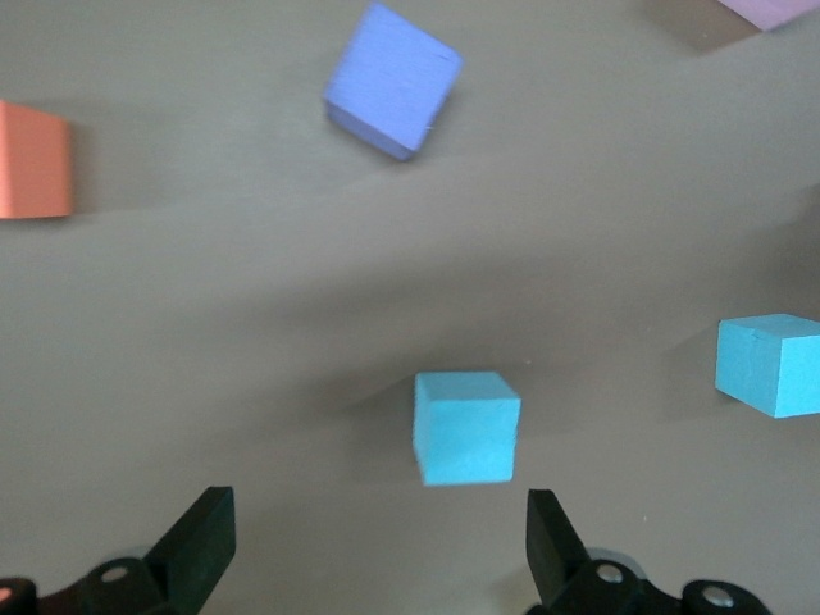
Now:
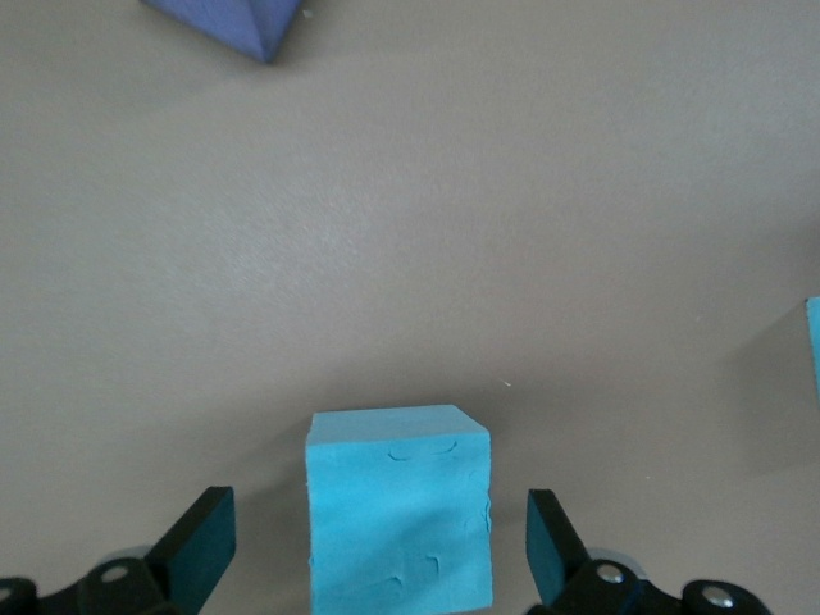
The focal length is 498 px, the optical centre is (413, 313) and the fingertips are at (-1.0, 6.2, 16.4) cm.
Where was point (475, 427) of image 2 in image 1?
[512, 393]
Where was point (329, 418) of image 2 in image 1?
[427, 378]
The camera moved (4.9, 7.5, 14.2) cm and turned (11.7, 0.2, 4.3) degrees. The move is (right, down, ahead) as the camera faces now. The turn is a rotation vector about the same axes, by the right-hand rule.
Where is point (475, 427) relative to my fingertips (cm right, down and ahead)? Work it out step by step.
Same point in image 1: (512, 393)
Lens distortion: small
Corrected for the turn = (512, 393) rotated by (-11.7, -0.2, -4.3) degrees = (526, 494)
Disparity in y = 494 - 427 = 67 px
Pixels from centre = 494 - 313 = 181 px
Depth = (focal length × move down - pixels from centre × move ahead) / disparity = (498 × 7.5 - 181 × 14.2) / 67 = (3735 - 2570.2) / 67 = 1164.8 / 67 = 17.4 cm
Right of the camera = (x - centre x) × depth / focal length = (475 - 413) × 17.4 / 498 = 2.2 cm
Down from the camera = (y - centre y) × depth / focal length = (427 - 313) × 17.4 / 498 = 4.0 cm
From the fingertips = (right, down, depth) - fingertips = (2.2, 4.0, 17.4) - (-1.0, 6.2, 16.4) = (3.2, -2.2, 1.0) cm
Between the fingers? no
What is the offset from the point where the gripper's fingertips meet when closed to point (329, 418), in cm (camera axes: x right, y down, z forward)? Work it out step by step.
Same point in image 1: (427, 378)
Lens distortion: small
Corrected for the turn = (427, 378) rotated by (-11.7, -0.2, -4.3) degrees = (435, 484)
Disparity in x = 435 - 329 = 106 px
Pixels from centre = 435 - 413 = 22 px
Depth = (focal length × move right - pixels from centre × move ahead) / disparity = (498 × 4.9 - 22 × 14.2) / 106 = (2440.2 - 312.4) / 106 = 2127.8 / 106 = 20.1 cm
Right of the camera = (x - centre x) × depth / focal length = (329 - 413) × 20.1 / 498 = -3.4 cm
Down from the camera = (y - centre y) × depth / focal length = (418 - 313) × 20.1 / 498 = 4.2 cm
From the fingertips = (right, down, depth) - fingertips = (-3.4, 4.2, 20.1) - (-1.0, 6.2, 16.4) = (-2.4, -2.0, 3.7) cm
Between the fingers? no
